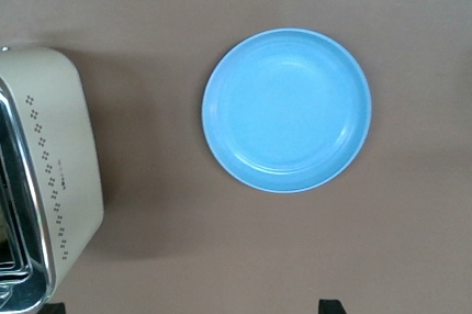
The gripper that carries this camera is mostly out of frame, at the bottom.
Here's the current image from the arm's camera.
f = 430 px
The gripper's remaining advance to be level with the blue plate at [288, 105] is thirty-six centimetres.
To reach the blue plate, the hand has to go right.
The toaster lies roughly twenty-eight centimetres from the fingertips.
